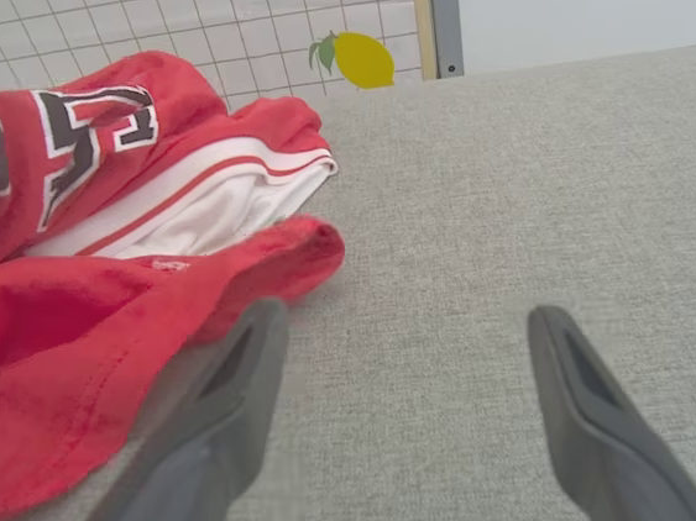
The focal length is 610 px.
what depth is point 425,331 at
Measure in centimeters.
approx. 20.6 cm
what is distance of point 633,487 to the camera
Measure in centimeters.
approx. 7.1 cm
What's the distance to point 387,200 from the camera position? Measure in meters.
approx. 0.273 m
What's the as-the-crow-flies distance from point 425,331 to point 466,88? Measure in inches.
approx. 8.7 in
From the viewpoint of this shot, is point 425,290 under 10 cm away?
no
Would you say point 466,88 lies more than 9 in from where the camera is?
yes
